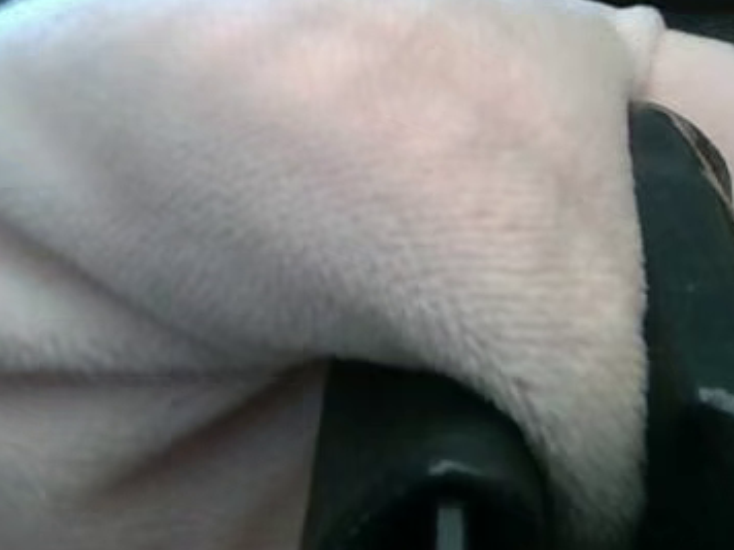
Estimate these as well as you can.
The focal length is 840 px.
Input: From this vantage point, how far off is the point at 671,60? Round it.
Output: About 10 centimeters.
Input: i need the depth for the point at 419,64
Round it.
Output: Its depth is about 6 centimeters.
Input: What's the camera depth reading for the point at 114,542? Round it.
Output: 8 centimeters.
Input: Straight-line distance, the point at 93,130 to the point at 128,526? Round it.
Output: Looks like 4 centimeters.
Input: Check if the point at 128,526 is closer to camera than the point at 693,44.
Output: yep
